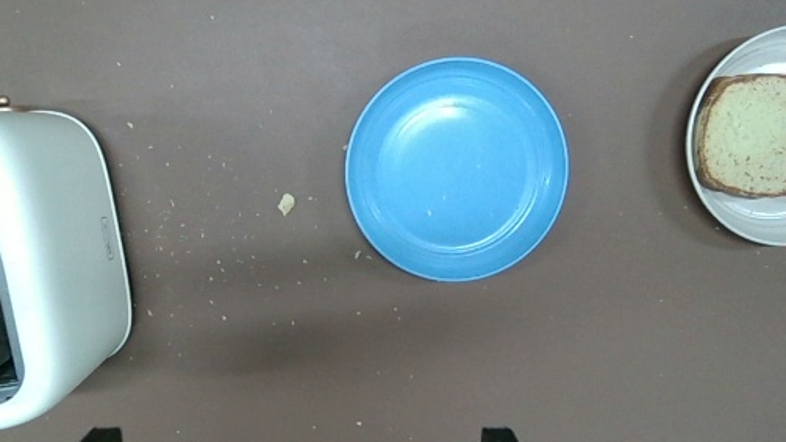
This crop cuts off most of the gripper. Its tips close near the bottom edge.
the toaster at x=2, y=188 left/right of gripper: left
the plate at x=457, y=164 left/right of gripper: right
